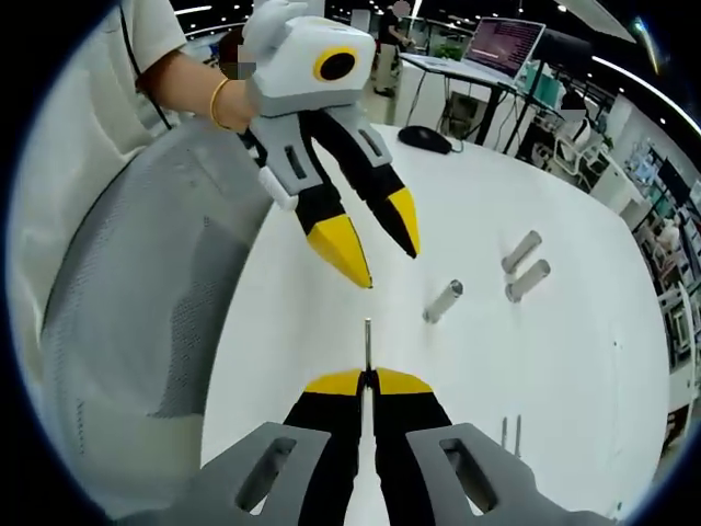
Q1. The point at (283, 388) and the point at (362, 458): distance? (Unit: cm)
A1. 9.1 cm

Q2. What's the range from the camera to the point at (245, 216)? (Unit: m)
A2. 0.271 m

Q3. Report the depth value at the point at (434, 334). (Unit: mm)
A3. 210 mm

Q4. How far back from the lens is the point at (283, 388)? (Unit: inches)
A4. 6.8 in

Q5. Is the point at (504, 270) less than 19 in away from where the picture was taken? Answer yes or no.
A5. Yes

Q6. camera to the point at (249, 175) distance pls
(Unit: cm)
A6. 26.9 cm

